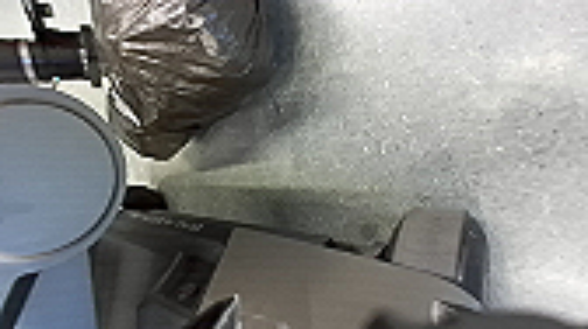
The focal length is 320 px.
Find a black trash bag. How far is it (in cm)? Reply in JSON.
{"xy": [187, 47], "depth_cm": 33.8}
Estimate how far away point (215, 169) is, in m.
0.560
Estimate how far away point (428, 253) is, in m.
0.257
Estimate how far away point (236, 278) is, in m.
0.247
